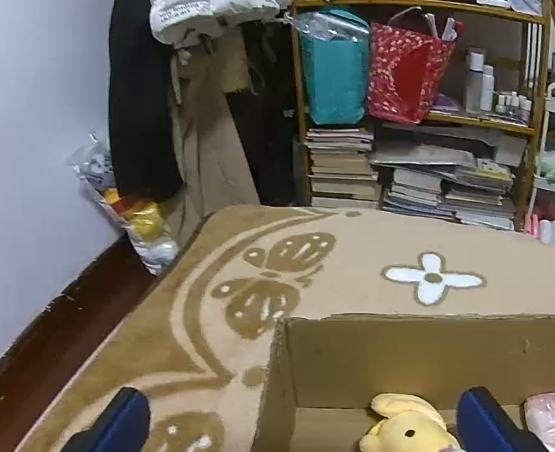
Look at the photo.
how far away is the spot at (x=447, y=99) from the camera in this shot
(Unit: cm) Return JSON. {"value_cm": 104.3}
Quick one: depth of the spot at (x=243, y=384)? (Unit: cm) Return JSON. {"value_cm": 32.3}
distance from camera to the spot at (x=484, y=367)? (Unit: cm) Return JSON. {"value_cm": 22.3}
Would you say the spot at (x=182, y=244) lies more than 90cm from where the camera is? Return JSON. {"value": true}
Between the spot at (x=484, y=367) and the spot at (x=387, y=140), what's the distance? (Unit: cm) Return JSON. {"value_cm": 98.6}
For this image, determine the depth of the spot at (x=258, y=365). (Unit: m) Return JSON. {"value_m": 0.341}
